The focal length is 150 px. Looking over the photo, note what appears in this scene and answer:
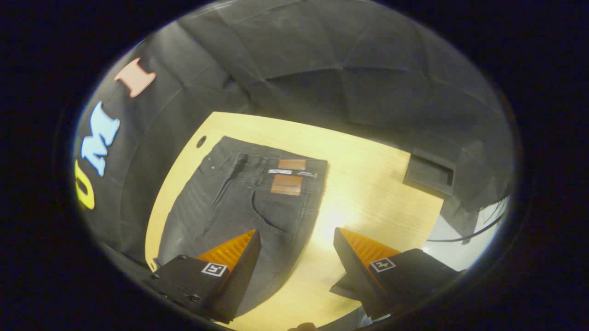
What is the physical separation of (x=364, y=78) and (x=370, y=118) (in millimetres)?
200

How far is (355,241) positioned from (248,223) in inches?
6.90

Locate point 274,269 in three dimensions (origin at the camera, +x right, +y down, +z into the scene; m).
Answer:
(-0.032, 0.169, 0.171)

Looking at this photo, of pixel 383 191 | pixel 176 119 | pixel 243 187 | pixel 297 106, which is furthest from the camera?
pixel 297 106

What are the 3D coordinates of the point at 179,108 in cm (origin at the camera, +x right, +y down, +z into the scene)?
(-47.7, -28.2, 41.4)

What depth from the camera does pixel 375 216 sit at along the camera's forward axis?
0.17 m

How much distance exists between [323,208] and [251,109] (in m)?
0.71

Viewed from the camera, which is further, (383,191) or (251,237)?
(383,191)

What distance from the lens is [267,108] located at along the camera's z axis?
29.35 inches

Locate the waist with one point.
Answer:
[271,161]

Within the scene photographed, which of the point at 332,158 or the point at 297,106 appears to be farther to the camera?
the point at 297,106

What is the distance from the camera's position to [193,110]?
46.6 cm

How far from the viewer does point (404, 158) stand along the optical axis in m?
0.19

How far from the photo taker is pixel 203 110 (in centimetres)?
50.3

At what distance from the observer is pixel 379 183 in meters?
0.19

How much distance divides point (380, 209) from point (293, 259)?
0.15 m

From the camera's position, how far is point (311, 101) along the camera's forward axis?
0.58 metres

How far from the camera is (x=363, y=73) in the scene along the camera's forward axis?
34.8cm
